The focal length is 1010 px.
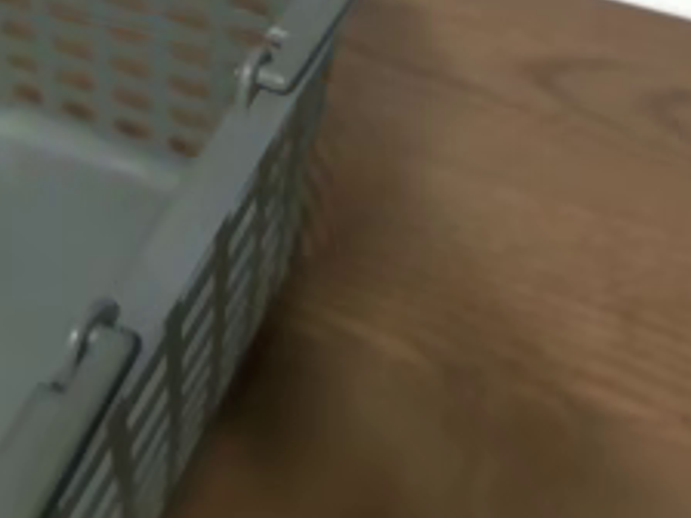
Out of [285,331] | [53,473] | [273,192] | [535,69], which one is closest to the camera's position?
[53,473]

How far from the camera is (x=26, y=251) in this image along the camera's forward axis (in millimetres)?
572

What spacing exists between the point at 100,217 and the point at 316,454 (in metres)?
0.187

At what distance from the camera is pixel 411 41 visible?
704 millimetres

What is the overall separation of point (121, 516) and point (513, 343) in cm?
26.9

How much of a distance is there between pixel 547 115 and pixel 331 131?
14.8 centimetres

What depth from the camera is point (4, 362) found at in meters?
0.536

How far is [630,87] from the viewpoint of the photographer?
2.264 feet

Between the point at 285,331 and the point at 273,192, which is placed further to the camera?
the point at 285,331

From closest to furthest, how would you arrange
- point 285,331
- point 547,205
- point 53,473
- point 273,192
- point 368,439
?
point 53,473 → point 273,192 → point 368,439 → point 285,331 → point 547,205

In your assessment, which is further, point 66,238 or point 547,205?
point 547,205

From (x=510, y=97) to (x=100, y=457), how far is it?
0.464m

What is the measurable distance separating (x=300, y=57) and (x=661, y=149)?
42.0cm

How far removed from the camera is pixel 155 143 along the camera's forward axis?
1.937 ft

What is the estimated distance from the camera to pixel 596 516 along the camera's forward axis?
1.699ft

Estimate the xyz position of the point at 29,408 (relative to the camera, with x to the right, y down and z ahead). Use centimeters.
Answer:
(-7.2, 3.3, 23.5)

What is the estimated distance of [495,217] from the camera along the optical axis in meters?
0.620

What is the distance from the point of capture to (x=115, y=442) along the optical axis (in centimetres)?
29.9

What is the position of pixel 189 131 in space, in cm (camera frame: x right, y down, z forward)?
(-8.7, -7.3, 56.7)

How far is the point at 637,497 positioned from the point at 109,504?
0.976 feet

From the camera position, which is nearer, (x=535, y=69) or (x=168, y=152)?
(x=168, y=152)

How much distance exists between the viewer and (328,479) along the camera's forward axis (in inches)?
20.56

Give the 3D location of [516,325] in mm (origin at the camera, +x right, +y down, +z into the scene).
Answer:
(99, 37, 578)
